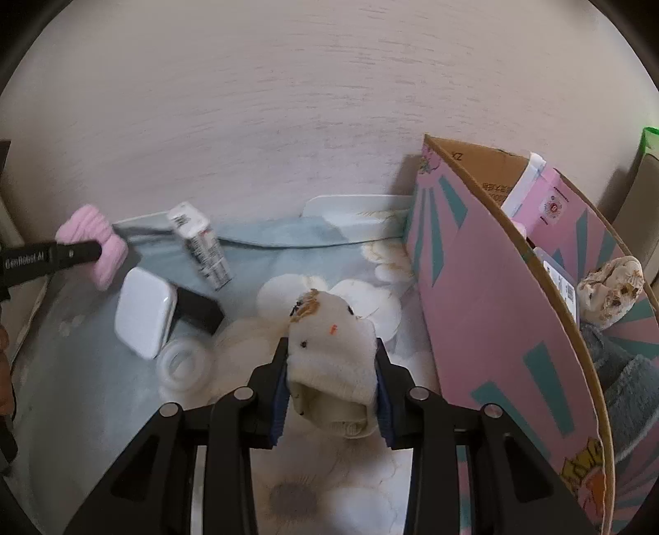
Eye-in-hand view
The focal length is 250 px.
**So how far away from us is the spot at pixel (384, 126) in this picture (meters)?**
Roughly 0.156 m.

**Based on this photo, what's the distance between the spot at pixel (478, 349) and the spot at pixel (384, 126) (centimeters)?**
Roughly 15.6 cm.

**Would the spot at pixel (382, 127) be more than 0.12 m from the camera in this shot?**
Yes.

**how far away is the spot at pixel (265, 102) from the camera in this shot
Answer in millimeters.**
Roughly 133 mm.

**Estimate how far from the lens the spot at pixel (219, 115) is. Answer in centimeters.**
Roughly 13.3 cm.

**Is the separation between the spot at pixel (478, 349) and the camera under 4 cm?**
No.

